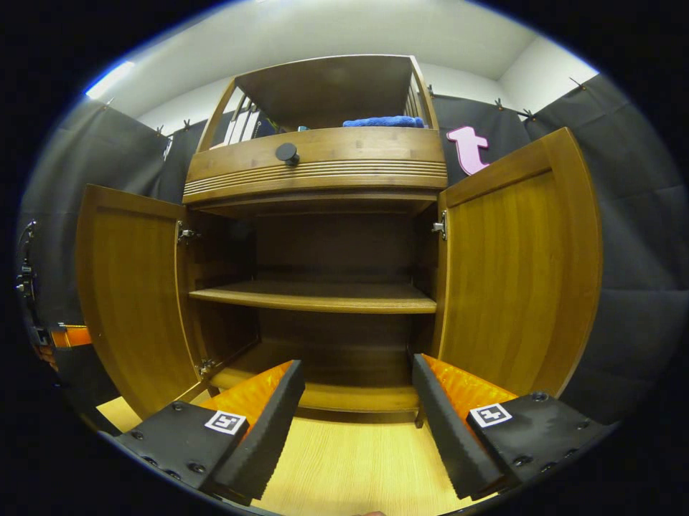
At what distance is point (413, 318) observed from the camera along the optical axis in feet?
2.360

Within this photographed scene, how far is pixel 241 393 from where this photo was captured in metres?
0.095

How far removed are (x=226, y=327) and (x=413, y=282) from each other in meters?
0.609

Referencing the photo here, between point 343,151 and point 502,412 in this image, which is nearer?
point 502,412

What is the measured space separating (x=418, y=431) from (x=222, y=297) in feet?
1.912

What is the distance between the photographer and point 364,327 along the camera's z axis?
796 mm

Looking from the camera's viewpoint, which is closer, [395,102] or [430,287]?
[430,287]

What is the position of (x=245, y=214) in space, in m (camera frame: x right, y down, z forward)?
(-0.307, -0.154, 0.658)

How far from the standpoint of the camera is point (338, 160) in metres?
0.399

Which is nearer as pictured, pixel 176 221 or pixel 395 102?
pixel 176 221

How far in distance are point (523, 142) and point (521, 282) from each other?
1159 millimetres

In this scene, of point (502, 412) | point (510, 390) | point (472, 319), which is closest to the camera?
point (502, 412)

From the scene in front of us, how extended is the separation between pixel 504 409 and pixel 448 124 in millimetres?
1145

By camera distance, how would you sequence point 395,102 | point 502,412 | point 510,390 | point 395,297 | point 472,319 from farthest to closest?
1. point 395,102
2. point 395,297
3. point 472,319
4. point 510,390
5. point 502,412

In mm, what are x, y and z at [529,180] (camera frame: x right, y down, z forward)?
(171, -83, 151)

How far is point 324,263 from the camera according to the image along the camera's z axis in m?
0.792

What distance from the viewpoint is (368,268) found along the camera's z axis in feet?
2.552

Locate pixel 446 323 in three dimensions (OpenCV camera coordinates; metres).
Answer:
(0.174, 0.128, 0.353)

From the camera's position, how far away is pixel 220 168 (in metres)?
0.424

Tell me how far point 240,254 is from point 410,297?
553mm

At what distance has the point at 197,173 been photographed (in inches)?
16.78

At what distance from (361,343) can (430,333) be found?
1.408ft

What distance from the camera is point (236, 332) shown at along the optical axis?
0.650 m
